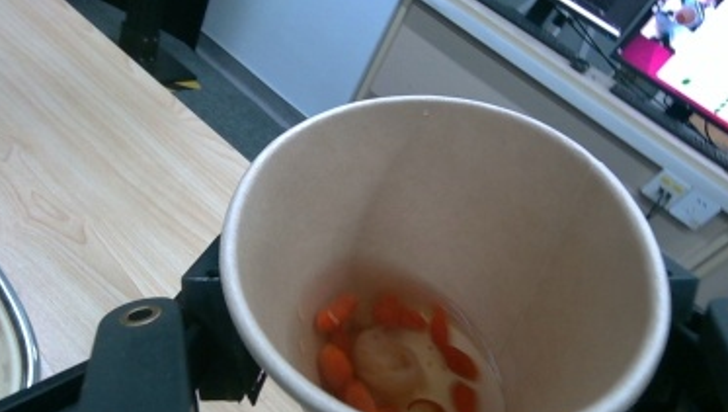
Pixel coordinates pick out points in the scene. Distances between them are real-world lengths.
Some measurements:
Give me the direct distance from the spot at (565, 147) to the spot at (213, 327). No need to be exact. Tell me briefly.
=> Roughly 77 millimeters in a straight line.
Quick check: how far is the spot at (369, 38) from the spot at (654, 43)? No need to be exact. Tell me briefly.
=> About 923 millimeters.
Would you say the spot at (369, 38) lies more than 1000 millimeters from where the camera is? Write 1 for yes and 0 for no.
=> 1
